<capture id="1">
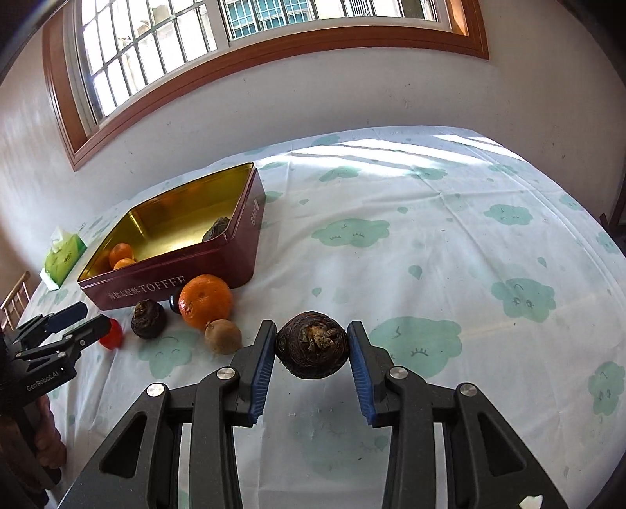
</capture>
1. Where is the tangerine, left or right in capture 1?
Left
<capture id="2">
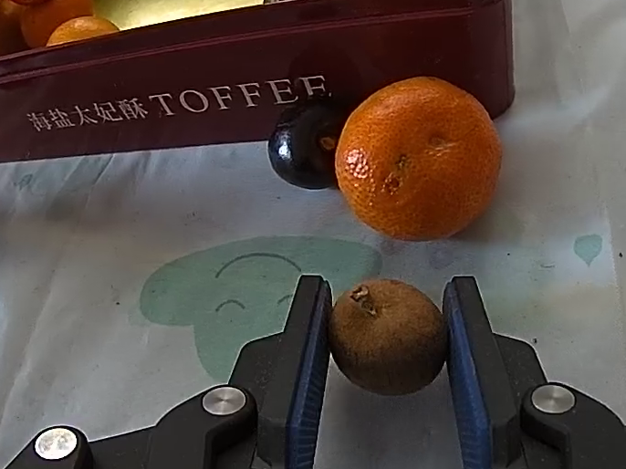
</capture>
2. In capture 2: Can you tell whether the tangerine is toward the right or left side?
Right
